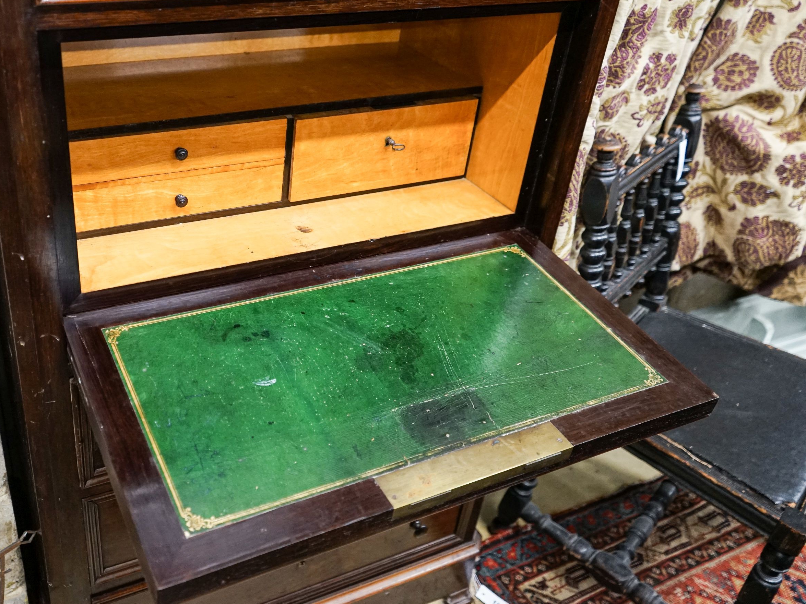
(1) Check the length of the brass hinge plate @ 475,467.
Solution: Around 0.2 m
(2) Which has more distance from the camera: the light maple interior drawer @ 175,152 or the brass hinge plate @ 475,467?
Solution: The light maple interior drawer
(3) What is the depth value of the interior fitted compartment @ 293,137?
Solution: Around 1.7 m
(4) How long is the interior fitted compartment @ 293,137, as best you can tell?
Solution: Around 0.7 m
